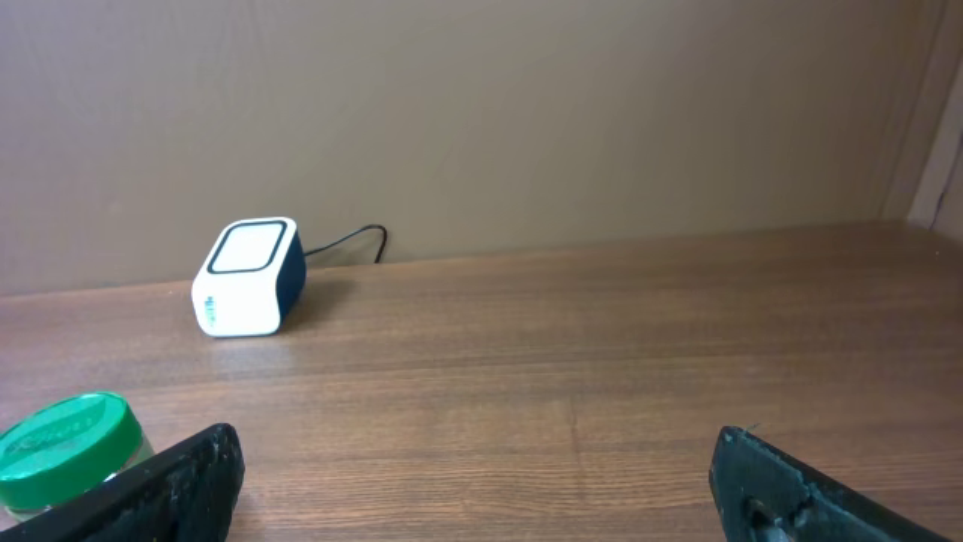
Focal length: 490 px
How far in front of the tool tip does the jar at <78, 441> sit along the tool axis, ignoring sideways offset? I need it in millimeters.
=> About 120 millimeters, forward only.
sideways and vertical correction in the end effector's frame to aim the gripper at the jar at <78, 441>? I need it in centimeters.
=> It's 21.0 centimeters to the left and 11.7 centimeters down.
